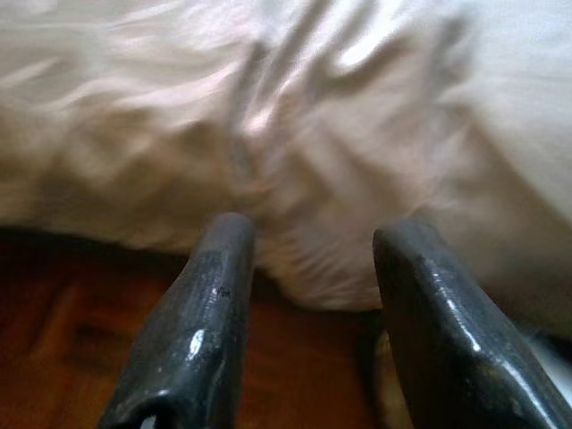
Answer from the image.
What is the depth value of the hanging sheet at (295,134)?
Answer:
8.9 inches
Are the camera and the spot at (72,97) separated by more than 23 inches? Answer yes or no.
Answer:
no
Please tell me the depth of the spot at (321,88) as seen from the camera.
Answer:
9.2 inches
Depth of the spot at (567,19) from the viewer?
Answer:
10.0 inches
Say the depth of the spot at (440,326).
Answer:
2.4 inches
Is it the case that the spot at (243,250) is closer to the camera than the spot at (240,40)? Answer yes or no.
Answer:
yes
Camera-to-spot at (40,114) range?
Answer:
10.0 inches
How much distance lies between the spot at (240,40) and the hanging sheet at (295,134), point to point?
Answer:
3.4 inches
